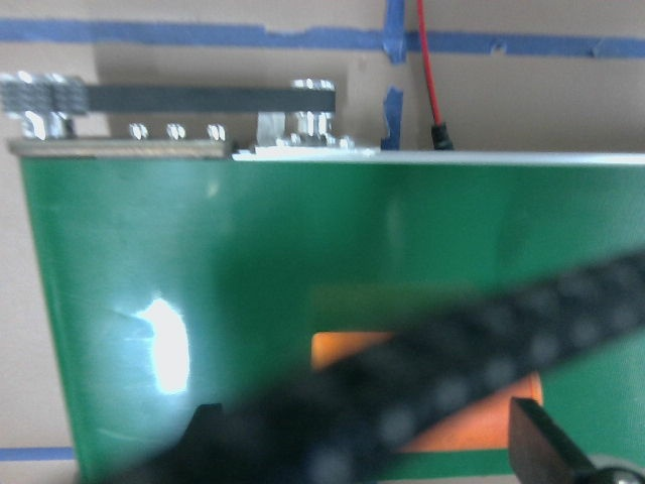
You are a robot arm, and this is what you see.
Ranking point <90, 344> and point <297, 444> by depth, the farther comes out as point <90, 344>.
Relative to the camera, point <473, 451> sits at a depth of 217 millimeters.
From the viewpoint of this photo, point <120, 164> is 169 millimeters away.
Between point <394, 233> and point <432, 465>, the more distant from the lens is point <432, 465>.
